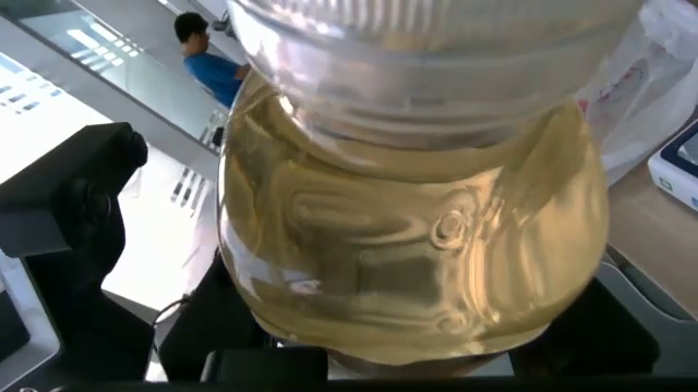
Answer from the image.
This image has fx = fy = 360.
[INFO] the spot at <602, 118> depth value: 24.3 inches.
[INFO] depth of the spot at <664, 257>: 17.8 inches.
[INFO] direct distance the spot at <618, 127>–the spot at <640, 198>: 5.5 inches.
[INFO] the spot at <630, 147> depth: 21.4 inches.
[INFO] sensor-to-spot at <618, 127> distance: 22.8 inches.
